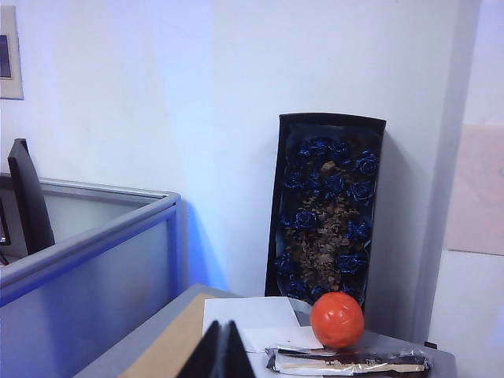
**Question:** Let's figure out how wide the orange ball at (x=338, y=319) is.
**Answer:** ~77mm.

